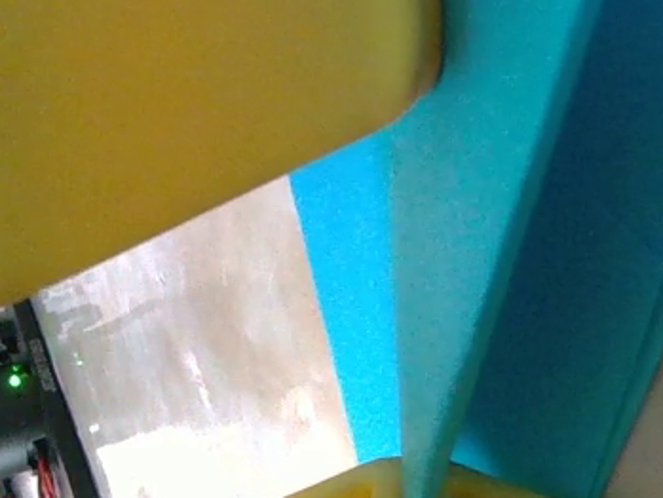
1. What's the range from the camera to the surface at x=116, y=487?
32.4 cm
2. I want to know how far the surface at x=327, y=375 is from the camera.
13.1 cm
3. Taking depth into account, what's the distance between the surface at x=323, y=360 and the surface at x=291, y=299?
1.4 cm
